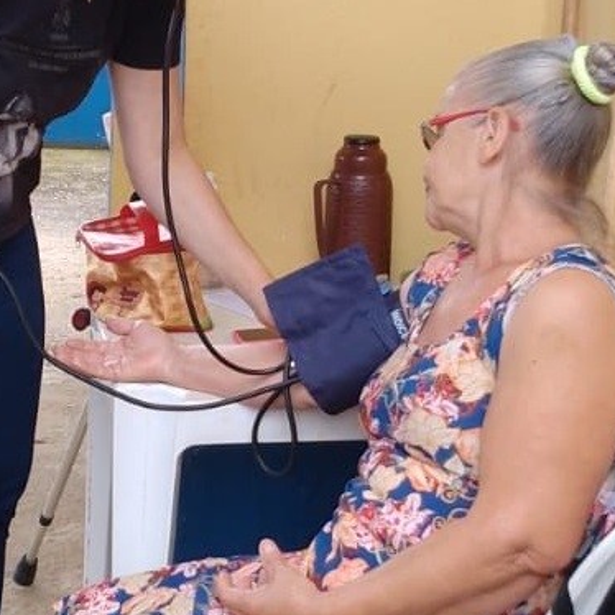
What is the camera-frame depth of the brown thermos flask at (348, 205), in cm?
286.1
